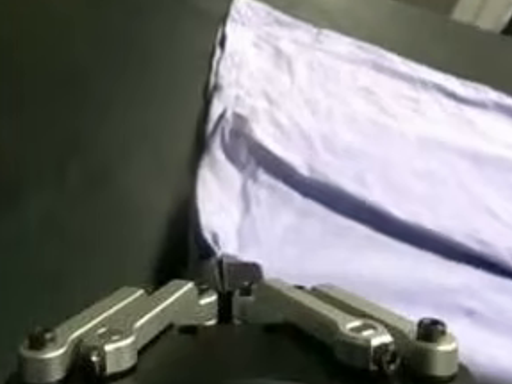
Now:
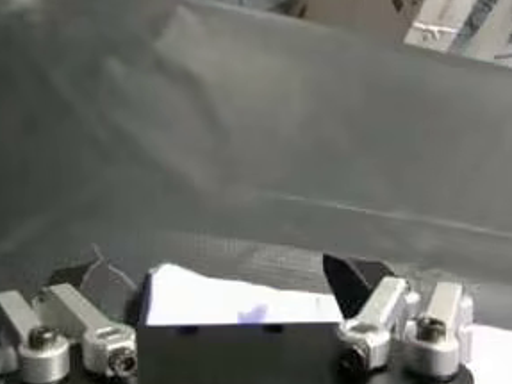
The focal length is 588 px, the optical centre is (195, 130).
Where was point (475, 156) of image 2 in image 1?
[421, 50]
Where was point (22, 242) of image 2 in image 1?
[115, 18]
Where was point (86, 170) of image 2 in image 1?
[154, 1]
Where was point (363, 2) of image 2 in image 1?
hidden
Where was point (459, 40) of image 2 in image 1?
hidden
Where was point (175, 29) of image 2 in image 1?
out of view
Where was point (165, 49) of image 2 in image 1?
out of view
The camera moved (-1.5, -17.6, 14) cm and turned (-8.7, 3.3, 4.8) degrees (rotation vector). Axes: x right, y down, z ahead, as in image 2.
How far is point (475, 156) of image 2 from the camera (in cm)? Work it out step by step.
In image 1: (421, 50)
Lens distortion: small
Without the rotation = (421, 50) rotated by (8.7, -3.3, -4.8) degrees = (379, -59)
Disparity in y = -59 − 156 = -215 px
Pixels from centre = -59 − 130 = -189 px
Depth = (focal length × move down − pixels from centre × move ahead) / disparity = (588 × (-17.6) − (-189) × 14) / (-215) = (-10348.8 − (-2646)) / (-215) = -7702.8 / (-215) = 35.8 cm
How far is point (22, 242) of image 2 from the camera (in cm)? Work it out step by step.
In image 1: (115, 18)
Lens distortion: small
Without the rotation = (115, 18) rotated by (8.7, -3.3, -4.8) degrees = (63, -71)
Disparity in y = -71 − 242 = -313 px
Pixels from centre = -71 − 130 = -201 px
Depth = (focal length × move down − pixels from centre × move ahead) / disparity = (588 × (-17.6) − (-201) × 14) / (-313) = (-10348.8 − (-2814)) / (-313) = -7534.8 / (-313) = 24.1 cm
